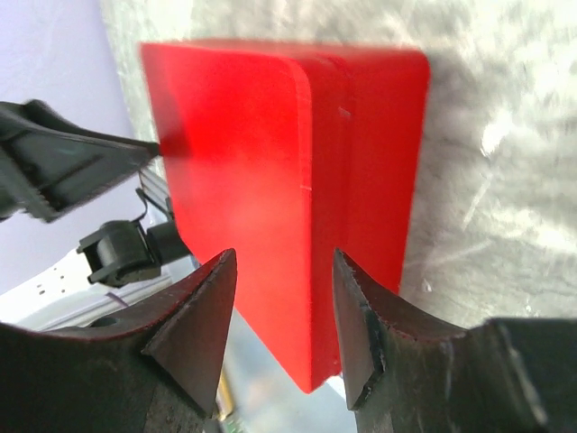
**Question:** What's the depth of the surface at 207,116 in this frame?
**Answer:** 8.6 in

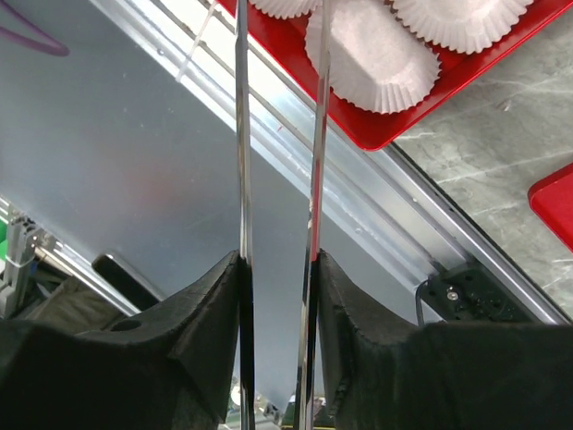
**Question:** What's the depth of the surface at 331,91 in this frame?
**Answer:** 9.9 in

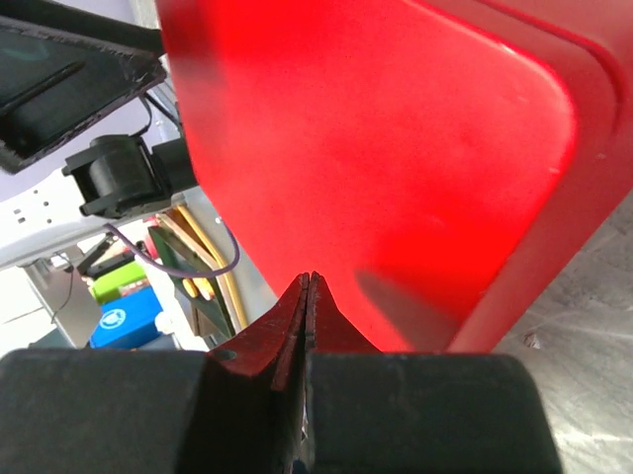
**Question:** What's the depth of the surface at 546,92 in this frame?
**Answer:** 2.4 in

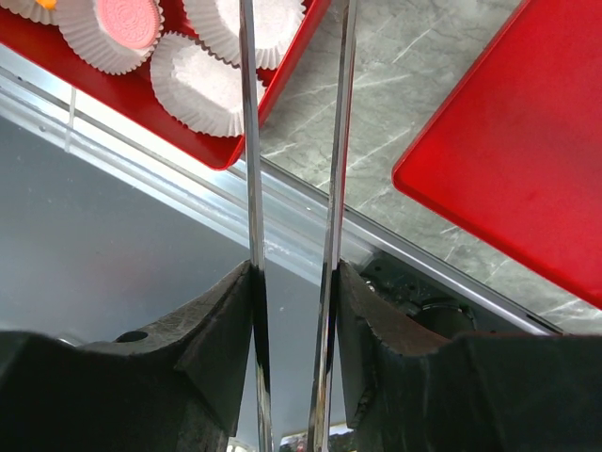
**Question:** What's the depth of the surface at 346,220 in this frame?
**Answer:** 13.5 in

